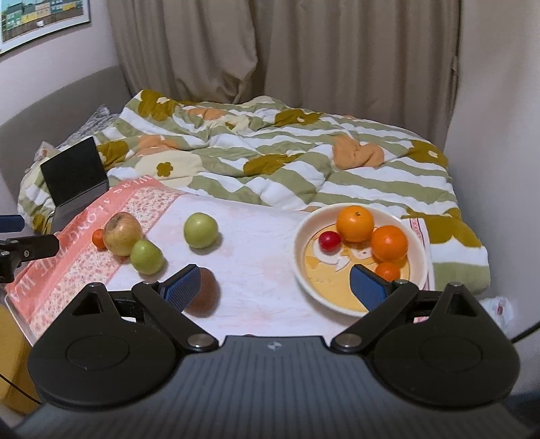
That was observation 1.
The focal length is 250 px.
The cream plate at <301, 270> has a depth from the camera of 31.9 centimetres.
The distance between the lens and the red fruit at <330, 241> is 35.5 centimetres.
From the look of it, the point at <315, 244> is 37.7 centimetres from the camera.
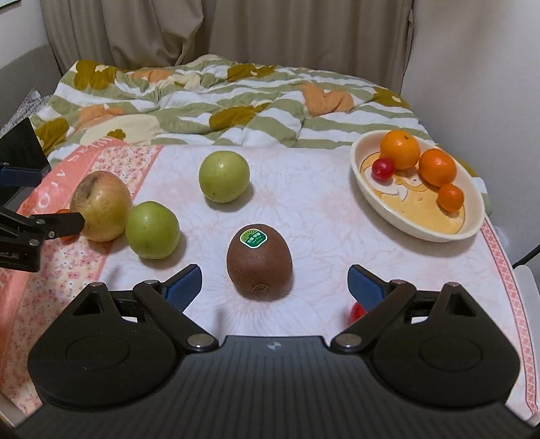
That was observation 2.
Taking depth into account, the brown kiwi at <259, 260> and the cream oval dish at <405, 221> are 14.5 centimetres apart.
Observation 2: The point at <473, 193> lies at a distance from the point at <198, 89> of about 98.8 centimetres.
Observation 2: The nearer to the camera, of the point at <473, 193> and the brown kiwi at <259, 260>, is the brown kiwi at <259, 260>.
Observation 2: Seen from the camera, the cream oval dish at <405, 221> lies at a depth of 22.1 centimetres.
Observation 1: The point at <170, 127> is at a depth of 106.6 centimetres.
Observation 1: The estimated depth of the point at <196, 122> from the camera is 111.6 centimetres.
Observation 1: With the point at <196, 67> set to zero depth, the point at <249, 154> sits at -36.2 centimetres.
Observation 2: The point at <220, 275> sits 21.4 centimetres from the camera.
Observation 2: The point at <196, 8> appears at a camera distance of 89.4 centimetres.
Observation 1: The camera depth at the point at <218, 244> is 38.8 centimetres.
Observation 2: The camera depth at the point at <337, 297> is 20.5 centimetres.
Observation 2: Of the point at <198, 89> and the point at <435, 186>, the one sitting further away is the point at <198, 89>.
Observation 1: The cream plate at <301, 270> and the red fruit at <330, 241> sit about 6.7 centimetres from each other.
